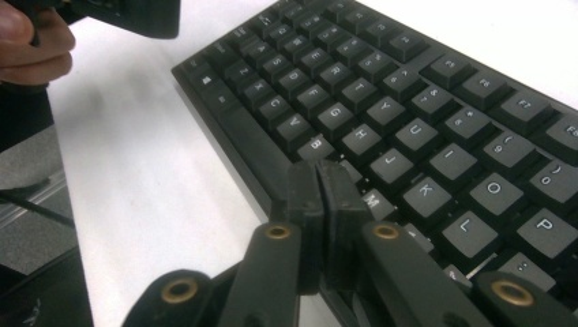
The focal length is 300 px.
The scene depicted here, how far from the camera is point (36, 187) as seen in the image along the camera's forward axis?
44.08 inches

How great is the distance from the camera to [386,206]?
4.55 inches

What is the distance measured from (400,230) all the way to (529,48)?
17.1 cm

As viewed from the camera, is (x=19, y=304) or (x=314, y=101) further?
(x=19, y=304)

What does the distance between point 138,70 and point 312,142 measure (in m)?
0.18

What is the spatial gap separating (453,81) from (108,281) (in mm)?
196

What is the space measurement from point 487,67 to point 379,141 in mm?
67

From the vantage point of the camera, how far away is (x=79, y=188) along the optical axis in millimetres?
187

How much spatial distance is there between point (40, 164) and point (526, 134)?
5.165ft

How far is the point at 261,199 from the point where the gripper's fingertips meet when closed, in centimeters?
3.5

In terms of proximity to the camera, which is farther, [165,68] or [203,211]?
[165,68]

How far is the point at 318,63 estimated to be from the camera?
0.552 ft

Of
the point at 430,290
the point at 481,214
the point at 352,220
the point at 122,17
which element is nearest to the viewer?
the point at 430,290

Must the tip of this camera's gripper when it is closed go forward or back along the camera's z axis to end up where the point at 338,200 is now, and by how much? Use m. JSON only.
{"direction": "back", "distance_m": 0.037}

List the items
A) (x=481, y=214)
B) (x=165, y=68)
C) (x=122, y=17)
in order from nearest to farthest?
1. (x=481, y=214)
2. (x=122, y=17)
3. (x=165, y=68)

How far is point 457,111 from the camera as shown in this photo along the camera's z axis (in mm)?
133

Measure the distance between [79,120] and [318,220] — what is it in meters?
0.23

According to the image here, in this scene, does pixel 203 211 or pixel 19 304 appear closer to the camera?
pixel 203 211

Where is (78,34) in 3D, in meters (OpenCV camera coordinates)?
(-0.218, -0.134, 0.305)

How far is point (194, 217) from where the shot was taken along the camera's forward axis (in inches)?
6.18

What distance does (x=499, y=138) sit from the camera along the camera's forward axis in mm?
119

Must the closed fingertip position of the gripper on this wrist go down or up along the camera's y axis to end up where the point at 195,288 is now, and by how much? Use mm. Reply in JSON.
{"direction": "down", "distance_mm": 17}

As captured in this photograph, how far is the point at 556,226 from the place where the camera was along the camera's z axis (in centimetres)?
9.8

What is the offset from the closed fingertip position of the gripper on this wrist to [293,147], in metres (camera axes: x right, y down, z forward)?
(-0.006, -0.014, 0.032)

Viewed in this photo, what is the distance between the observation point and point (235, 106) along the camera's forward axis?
16.9 cm

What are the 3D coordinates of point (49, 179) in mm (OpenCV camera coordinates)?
(-938, 62, 1155)

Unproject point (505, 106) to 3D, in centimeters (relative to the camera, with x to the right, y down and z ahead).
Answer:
(9.2, -2.4, 12.5)
